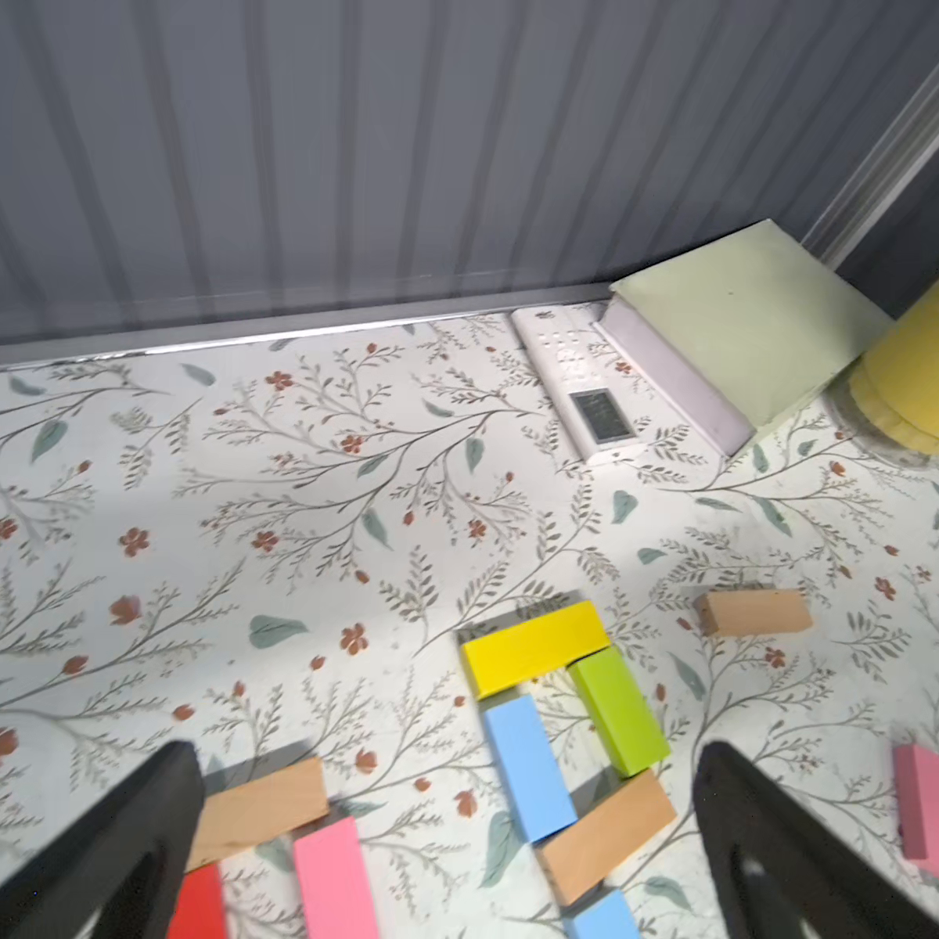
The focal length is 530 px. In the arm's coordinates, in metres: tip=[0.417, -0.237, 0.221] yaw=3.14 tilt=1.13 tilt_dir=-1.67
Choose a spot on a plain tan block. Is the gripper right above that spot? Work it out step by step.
Plain tan block: at (275, 804)
Where the gripper would land: (362, 844)
Error right in the image: about -0.042 m
Error up in the image: about 0.014 m
Image right, in the arm's axes = (cos(yaw), sin(yaw)) = (cos(3.14), sin(3.14)) = (-1.000, 0.002)
Image up, in the arm's axes = (-sin(yaw), cos(yaw)) = (-0.002, -1.000)
Move = error right * image right + error up * image up = -0.042 * (-1.000, 0.002) + 0.014 * (-0.002, -1.000) = (0.042, -0.014) m
Goal = tip + move = (0.417, -0.237) + (0.042, -0.014) = (0.459, -0.251) m
Length of the move = sqrt(0.042^2 + (-0.014)^2) = 0.044 m
Lined up (within 0.02 m)? 0.044 >= 0.02, so no
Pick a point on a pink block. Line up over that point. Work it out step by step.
Pink block: at (328, 852)
Where the gripper would land: (362, 844)
Error right in the image: about -0.016 m
Error up in the image: about -0.003 m
Image right, in the arm's axes = (cos(yaw), sin(yaw)) = (cos(3.14), sin(3.14)) = (-1.000, 0.002)
Image up, in the arm's axes = (-sin(yaw), cos(yaw)) = (-0.002, -1.000)
Move = error right * image right + error up * image up = -0.016 * (-1.000, 0.002) + (-0.003) * (-0.002, -1.000) = (0.016, 0.003) m
Goal = tip + move = (0.417, -0.237) + (0.016, 0.003) = (0.433, -0.234) m
Length of the move = sqrt(0.016^2 + 0.003^2) = 0.016 m
Lined up before moving (within 0.02 m)? 0.016 < 0.02, so yes
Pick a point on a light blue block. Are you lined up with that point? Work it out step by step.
Light blue block: at (516, 728)
Where the gripper would land: (362, 844)
Error right in the image: about 0.078 m
Error up in the image: about 0.048 m
Image right, in the arm's axes = (cos(yaw), sin(yaw)) = (cos(3.14), sin(3.14)) = (-1.000, 0.002)
Image up, in the arm's axes = (-sin(yaw), cos(yaw)) = (-0.002, -1.000)
Move = error right * image right + error up * image up = 0.078 * (-1.000, 0.002) + 0.048 * (-0.002, -1.000) = (-0.078, -0.048) m
Goal = tip + move = (0.417, -0.237) + (-0.078, -0.048) = (0.339, -0.285) m
Length of the move = sqrt((-0.078)^2 + (-0.048)^2) = 0.092 m
Lined up (within 0.02 m)? 0.092 >= 0.02, so no
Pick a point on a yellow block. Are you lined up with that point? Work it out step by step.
Yellow block: at (536, 647)
Where the gripper would land: (362, 844)
Error right in the image: about 0.094 m
Error up in the image: about 0.091 m
Image right, in the arm's axes = (cos(yaw), sin(yaw)) = (cos(3.14), sin(3.14)) = (-1.000, 0.002)
Image up, in the arm's axes = (-sin(yaw), cos(yaw)) = (-0.002, -1.000)
Move = error right * image right + error up * image up = 0.094 * (-1.000, 0.002) + 0.091 * (-0.002, -1.000) = (-0.094, -0.091) m
Goal = tip + move = (0.417, -0.237) + (-0.094, -0.091) = (0.323, -0.328) m
Length of the move = sqrt((-0.094)^2 + (-0.091)^2) = 0.131 m
Lined up (within 0.02 m)? 0.131 >= 0.02, so no
